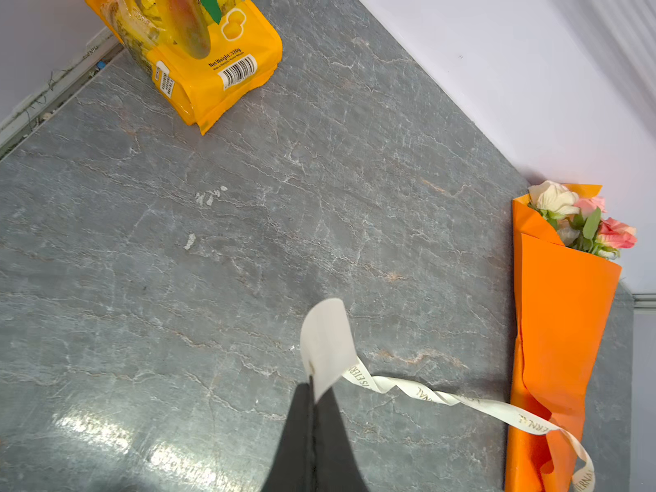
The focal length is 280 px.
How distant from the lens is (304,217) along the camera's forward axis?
1.168 ft

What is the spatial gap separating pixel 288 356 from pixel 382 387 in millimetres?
136

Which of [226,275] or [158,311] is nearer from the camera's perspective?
[158,311]

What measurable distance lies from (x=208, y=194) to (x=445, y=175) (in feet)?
1.298

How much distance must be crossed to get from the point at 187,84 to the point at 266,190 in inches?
5.12

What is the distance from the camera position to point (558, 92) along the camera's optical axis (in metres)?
0.498

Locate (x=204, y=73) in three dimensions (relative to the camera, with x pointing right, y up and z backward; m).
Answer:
(-0.123, 0.160, -0.263)

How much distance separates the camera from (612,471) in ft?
1.928

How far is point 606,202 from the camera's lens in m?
0.623

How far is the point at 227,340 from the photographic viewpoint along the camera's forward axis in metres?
0.289

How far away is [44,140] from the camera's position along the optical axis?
23.9 cm

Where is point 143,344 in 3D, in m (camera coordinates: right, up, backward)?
(-0.177, -0.088, -0.252)

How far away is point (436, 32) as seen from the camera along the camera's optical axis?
490 millimetres

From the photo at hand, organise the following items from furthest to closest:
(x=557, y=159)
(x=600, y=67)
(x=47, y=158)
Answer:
(x=557, y=159)
(x=600, y=67)
(x=47, y=158)

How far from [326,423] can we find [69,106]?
0.356m

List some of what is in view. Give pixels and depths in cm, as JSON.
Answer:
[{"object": "yellow snack bag", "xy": [203, 55], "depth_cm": 27.1}]

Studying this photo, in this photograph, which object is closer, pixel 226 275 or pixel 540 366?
pixel 226 275

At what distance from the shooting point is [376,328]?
1.249 ft
